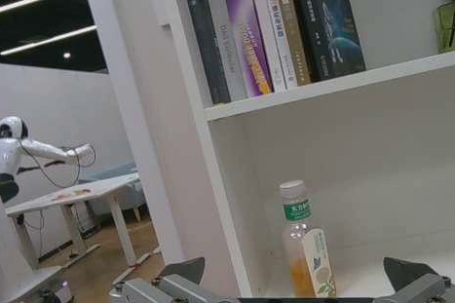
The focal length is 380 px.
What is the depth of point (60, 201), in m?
2.991
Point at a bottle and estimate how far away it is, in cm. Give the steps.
Position in the image: (303, 240)
Opposite edges: (283, 245), (324, 236)
Size in pixels = √((324 - 283)² + (245 - 236)²) = 42 px
Actual size ≈ 6.5 cm
Depth = focal length × actual size / size in pixels = 380 × 6.5 / 42 = 58.8 cm
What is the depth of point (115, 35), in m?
0.776
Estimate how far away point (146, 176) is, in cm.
83.0
